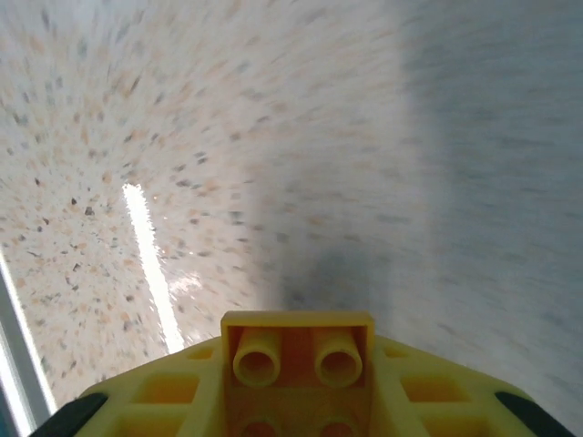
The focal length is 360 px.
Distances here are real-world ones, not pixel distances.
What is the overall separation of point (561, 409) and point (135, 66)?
200 millimetres

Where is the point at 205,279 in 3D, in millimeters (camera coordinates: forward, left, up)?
(129, 32, -21)

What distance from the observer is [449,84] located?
4.76 inches

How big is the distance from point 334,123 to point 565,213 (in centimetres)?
8.9

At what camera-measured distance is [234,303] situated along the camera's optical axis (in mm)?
131

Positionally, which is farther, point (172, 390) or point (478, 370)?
point (478, 370)

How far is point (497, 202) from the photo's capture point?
126 mm

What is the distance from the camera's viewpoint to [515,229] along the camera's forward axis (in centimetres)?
12.7

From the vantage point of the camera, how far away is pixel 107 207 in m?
0.126

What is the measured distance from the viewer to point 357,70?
0.121 m

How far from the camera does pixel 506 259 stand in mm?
128

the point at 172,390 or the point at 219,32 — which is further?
the point at 219,32

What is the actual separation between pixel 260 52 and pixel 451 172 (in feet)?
0.255

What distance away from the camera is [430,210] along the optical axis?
12.6 centimetres

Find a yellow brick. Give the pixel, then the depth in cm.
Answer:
[298, 339], 7.9 cm

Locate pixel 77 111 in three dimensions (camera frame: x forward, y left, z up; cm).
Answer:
(12.2, 7.5, 3.8)

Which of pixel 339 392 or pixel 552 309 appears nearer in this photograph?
pixel 339 392

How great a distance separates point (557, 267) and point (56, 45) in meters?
0.193
